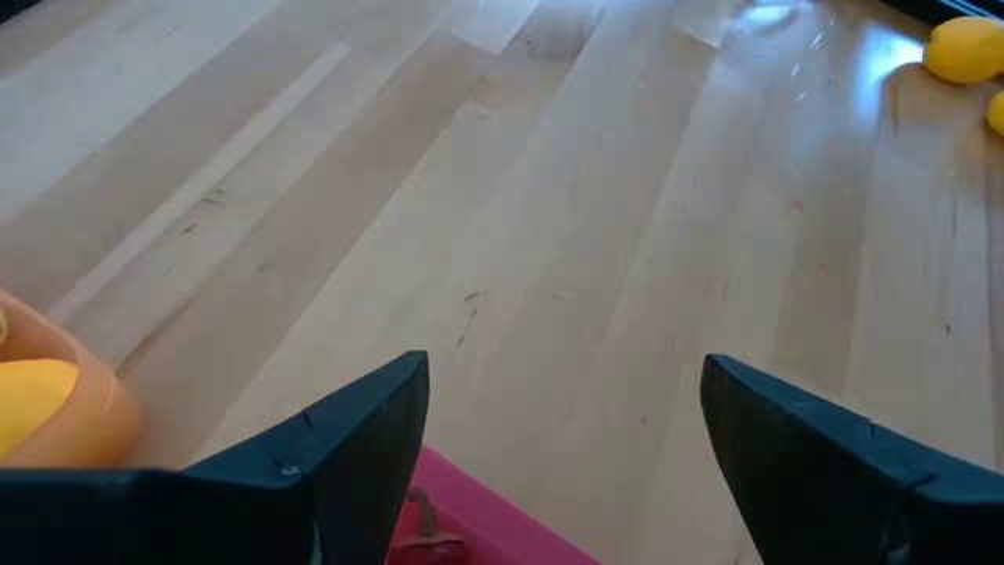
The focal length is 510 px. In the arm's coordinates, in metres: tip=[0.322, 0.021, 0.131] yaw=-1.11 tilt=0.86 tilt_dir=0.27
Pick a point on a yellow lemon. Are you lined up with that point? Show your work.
Yellow lemon: pixel (36, 382)
Going straight down, the gripper lands at: (464, 472)
Gap right in the image ≈ -0.150 m
Gap up in the image ≈ 0.017 m
Image right, in the arm's axes = (cos(yaw), sin(yaw)) = (cos(-1.11), sin(-1.11)) = (0.445, -0.896)
Image up, in the arm's axes = (-sin(yaw), cos(yaw)) = (0.896, 0.445)
Move = gap right × image right + gap up × image up = -0.150 × (0.445, -0.896) + 0.017 × (0.896, 0.445) = (-0.052, 0.142) m
New position = tip + move = (0.322, 0.021) + (-0.052, 0.142) = (0.270, 0.163) m
Distance to move = √((-0.052)² + 0.142²) = 0.151 m
Lined up (within 0.02 m)? 0.151 ≥ 0.02, so no
